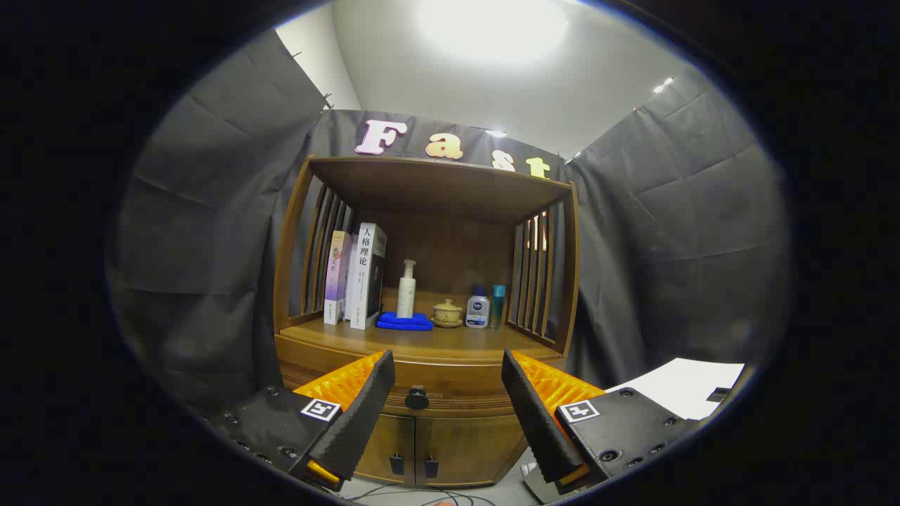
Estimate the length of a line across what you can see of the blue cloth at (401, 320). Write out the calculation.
True size ≈ 12.7 cm
Edge pixels: (379, 320), (432, 322)
Apparent size = √((432 − 379)² + (322 − 320)²) = 53 px
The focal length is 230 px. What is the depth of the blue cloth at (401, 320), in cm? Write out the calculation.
Distance = focal length × true size ÷ apparent size = 230 × 12.7 ÷ 53 = 55.1 cm
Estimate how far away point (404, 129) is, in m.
1.49
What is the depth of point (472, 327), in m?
0.61
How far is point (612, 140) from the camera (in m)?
1.03
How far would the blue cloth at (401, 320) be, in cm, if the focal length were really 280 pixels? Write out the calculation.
Distance = focal length × true size ÷ apparent size = 280 × 12.7 ÷ 53 = 67.1 cm
